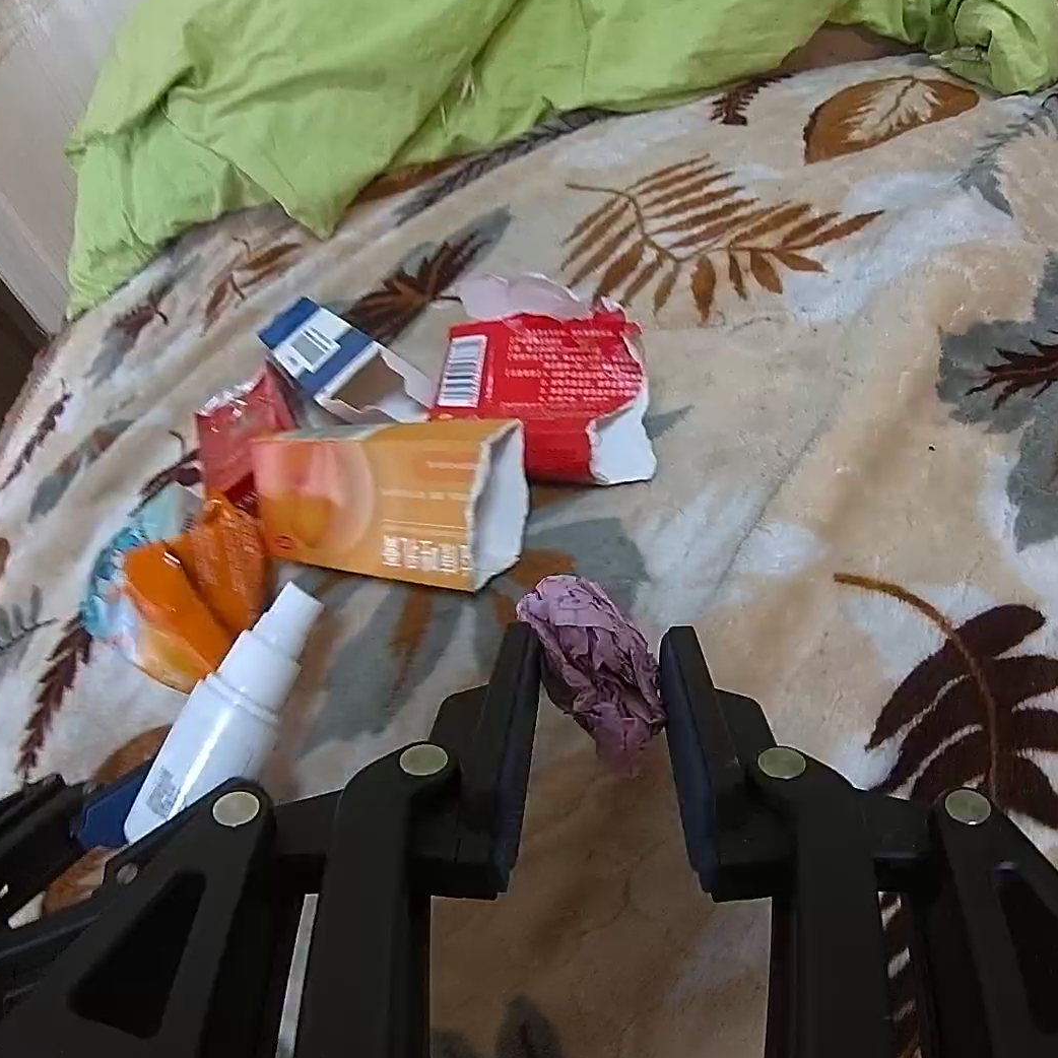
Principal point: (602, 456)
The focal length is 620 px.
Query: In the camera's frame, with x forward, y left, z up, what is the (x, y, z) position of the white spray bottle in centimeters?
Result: (13.5, 9.9, -6.8)
